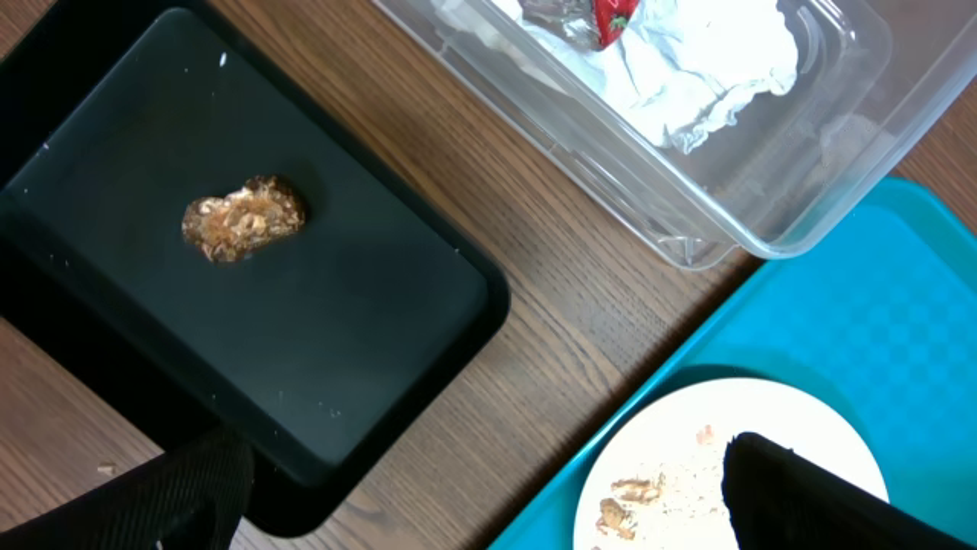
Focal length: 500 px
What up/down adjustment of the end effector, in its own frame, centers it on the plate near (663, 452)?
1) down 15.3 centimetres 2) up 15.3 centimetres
1
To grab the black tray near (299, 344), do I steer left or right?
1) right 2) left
2
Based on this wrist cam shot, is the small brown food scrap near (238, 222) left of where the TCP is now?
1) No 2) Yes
2
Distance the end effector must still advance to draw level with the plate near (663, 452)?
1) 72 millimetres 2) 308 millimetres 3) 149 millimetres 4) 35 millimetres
3
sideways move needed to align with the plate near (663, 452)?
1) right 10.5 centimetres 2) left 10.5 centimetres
1
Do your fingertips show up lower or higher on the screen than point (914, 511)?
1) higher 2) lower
1
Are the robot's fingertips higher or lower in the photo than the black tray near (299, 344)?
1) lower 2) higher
1
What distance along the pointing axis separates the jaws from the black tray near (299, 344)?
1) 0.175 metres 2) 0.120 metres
1
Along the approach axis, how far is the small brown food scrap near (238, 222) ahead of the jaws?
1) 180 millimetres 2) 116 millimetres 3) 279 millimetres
1
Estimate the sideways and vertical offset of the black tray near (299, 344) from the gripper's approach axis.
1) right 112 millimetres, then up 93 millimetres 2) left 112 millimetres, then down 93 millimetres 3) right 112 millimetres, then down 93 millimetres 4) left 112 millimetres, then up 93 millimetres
2
